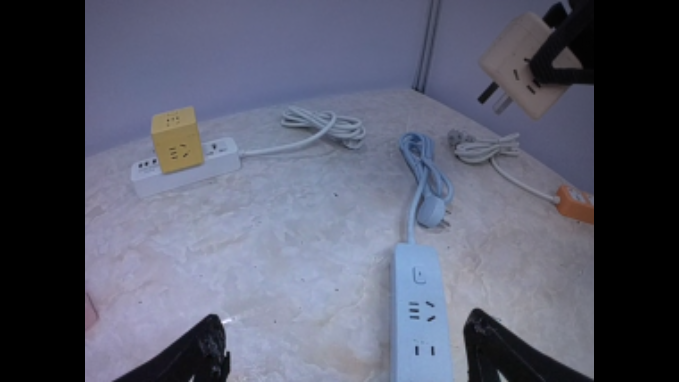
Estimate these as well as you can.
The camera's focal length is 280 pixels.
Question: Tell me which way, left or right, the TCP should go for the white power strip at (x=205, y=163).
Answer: Left

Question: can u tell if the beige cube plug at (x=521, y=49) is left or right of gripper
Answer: Right

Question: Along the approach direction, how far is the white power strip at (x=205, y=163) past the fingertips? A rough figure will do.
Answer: Roughly 265 mm

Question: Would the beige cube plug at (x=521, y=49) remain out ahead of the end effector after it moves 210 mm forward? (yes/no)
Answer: No

